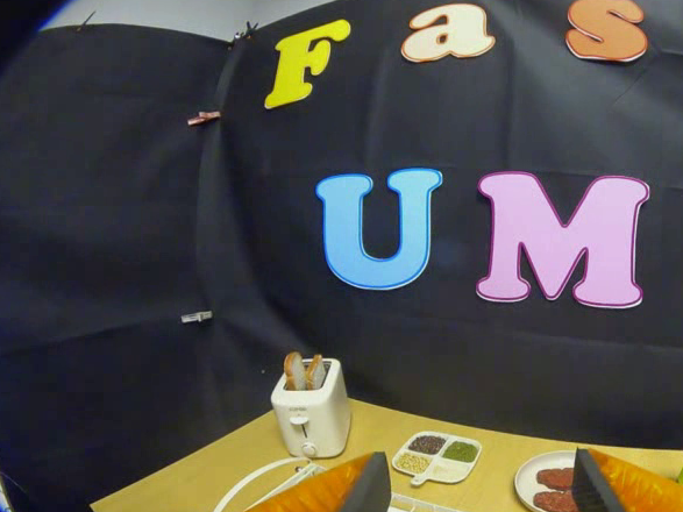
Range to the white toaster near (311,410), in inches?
24.6
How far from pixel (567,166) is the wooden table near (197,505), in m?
1.023
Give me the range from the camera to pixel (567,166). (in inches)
25.4
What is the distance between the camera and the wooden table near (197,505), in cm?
51.0
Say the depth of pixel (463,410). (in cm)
78.9
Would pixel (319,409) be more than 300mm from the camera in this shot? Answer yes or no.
Yes.
